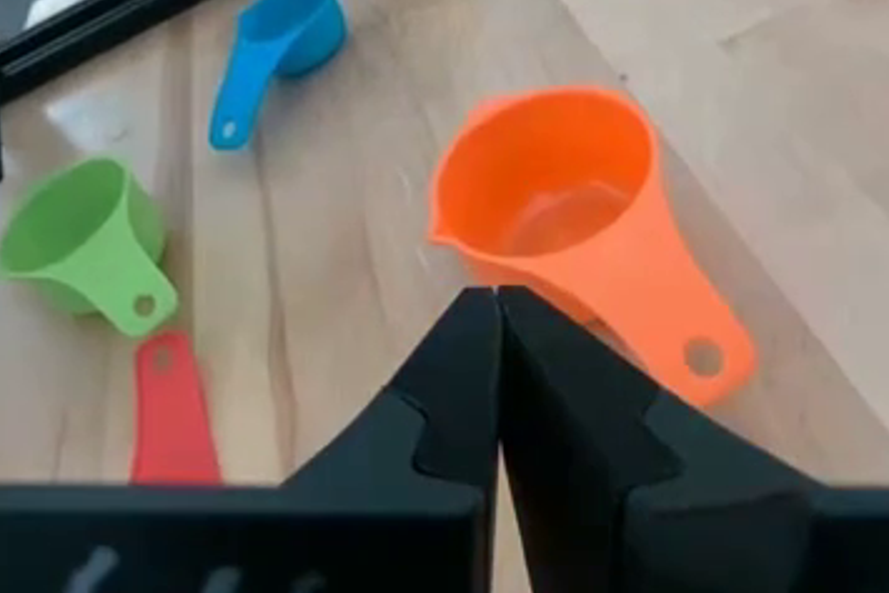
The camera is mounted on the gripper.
Looking at the green cup seen at [111, 236], how wide is it?
A: 7.2 cm
B: 3.9 cm
=> A
Which one is more distant from the lens: the handle seen at [254, 58] or the green cup seen at [111, 236]?
A: the green cup
B: the handle
=> B
